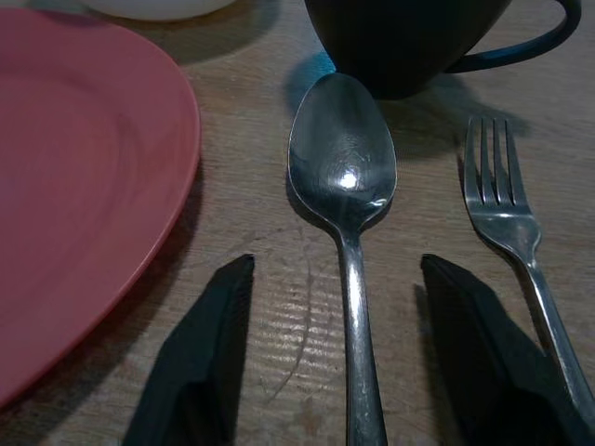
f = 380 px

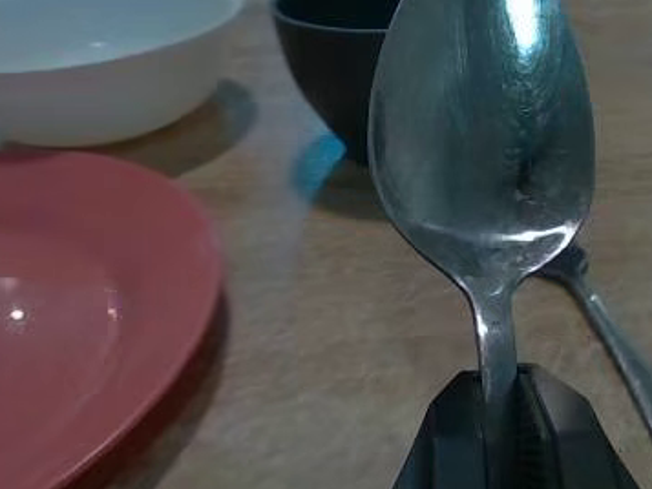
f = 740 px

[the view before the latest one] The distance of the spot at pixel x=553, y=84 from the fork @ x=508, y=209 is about 9.1 cm.
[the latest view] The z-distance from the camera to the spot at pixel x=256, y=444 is 19.3 cm.
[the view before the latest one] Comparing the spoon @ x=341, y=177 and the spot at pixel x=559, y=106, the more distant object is the spot at pixel x=559, y=106.
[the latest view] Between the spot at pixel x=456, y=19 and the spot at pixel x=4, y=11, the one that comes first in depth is the spot at pixel x=456, y=19.
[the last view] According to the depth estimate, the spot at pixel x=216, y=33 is 34.1 cm from the camera.
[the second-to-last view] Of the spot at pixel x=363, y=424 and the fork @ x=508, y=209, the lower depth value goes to the spot at pixel x=363, y=424.
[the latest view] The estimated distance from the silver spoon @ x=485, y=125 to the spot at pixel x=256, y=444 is 10.6 cm.
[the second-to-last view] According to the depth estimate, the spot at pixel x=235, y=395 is 8.1 cm from the camera.
